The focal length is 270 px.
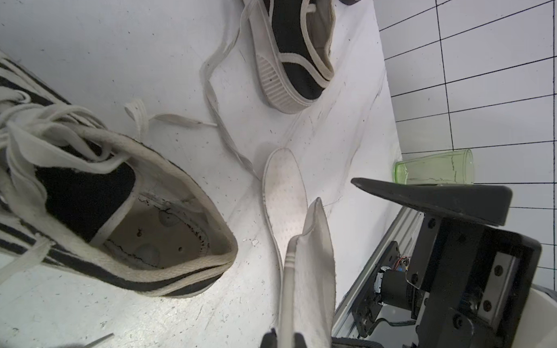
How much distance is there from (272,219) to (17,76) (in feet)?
0.80

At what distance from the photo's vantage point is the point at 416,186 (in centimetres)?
15.6

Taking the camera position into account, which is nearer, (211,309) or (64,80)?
(64,80)

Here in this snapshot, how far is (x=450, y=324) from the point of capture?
157 millimetres

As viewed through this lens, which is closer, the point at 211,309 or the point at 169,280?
the point at 169,280

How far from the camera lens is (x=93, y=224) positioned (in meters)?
0.16

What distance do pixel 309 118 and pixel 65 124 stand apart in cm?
31.2

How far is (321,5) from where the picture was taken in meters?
0.31

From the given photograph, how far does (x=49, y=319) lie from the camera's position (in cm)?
18.1

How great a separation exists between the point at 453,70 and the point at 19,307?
0.74 meters

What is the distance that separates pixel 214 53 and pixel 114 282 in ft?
0.73

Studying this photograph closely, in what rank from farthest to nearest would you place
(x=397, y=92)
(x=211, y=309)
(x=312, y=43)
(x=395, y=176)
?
(x=397, y=92) > (x=395, y=176) > (x=312, y=43) > (x=211, y=309)

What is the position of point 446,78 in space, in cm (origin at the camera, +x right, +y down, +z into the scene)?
(36.6, -19.4, 60.8)

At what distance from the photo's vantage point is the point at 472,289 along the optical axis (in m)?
0.17

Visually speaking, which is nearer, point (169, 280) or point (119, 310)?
point (169, 280)

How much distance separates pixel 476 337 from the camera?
14.2 centimetres

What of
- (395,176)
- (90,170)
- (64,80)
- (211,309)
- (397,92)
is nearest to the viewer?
(90,170)

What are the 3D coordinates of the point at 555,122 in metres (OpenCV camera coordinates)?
(0.520, -0.089, 0.518)

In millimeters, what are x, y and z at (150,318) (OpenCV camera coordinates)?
(-111, 118, 228)

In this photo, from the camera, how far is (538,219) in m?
0.59

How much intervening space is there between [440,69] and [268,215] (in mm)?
531

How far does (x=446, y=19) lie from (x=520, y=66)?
0.16 metres

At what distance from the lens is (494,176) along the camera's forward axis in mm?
615
